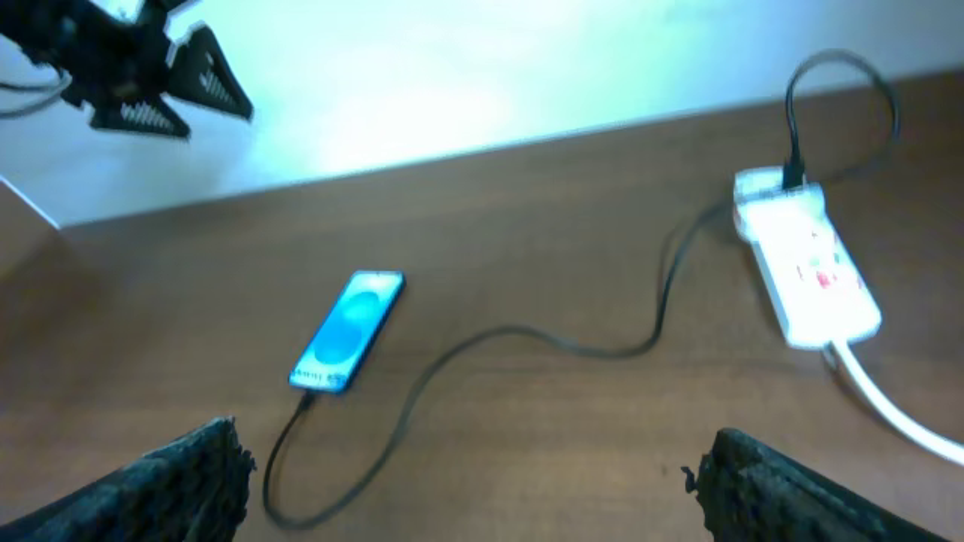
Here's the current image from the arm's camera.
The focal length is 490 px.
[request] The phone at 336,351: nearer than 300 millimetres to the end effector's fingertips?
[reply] No.
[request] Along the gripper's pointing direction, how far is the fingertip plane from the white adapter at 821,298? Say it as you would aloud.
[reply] Two hundred seventy millimetres.
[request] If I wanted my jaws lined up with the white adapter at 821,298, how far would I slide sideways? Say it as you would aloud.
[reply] Right by two hundred seventy-one millimetres.
